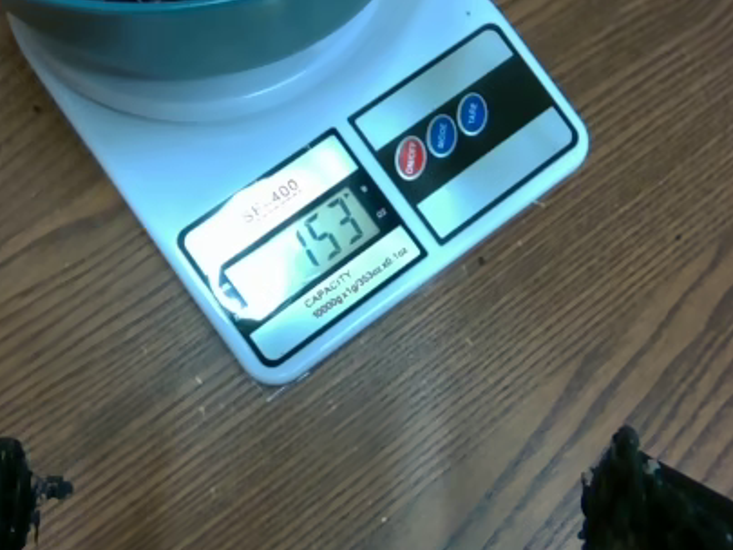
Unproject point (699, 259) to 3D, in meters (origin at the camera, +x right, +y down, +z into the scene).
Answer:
(0.126, -0.006, 0.233)

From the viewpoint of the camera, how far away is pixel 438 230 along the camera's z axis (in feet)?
0.686

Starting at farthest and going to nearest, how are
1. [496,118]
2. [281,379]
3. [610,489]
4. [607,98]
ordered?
[607,98], [496,118], [281,379], [610,489]

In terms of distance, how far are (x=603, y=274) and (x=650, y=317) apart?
0.076 ft

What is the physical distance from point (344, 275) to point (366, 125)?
0.178 ft

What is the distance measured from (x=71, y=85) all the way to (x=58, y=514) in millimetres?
147

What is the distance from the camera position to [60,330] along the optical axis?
0.205 m

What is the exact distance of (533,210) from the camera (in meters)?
0.230

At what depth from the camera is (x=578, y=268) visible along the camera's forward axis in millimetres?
227

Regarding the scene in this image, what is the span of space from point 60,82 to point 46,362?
0.328 ft

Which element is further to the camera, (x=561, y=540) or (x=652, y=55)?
(x=652, y=55)

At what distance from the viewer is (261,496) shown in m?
0.200

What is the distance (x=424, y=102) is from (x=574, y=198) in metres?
0.070

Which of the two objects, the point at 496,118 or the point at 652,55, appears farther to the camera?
the point at 652,55

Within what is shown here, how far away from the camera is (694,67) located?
24.9cm

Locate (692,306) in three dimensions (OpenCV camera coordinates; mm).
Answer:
(121, 12, 228)

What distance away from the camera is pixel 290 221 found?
0.661 feet

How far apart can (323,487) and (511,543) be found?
0.067 m

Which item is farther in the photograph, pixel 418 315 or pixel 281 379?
pixel 418 315

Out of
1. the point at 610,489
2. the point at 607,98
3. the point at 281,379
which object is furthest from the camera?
the point at 607,98

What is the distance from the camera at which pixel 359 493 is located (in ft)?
0.669

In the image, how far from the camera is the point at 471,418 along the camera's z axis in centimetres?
21.3

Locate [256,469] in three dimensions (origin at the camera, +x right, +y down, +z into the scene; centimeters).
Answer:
(-3.9, 6.7, 20.2)
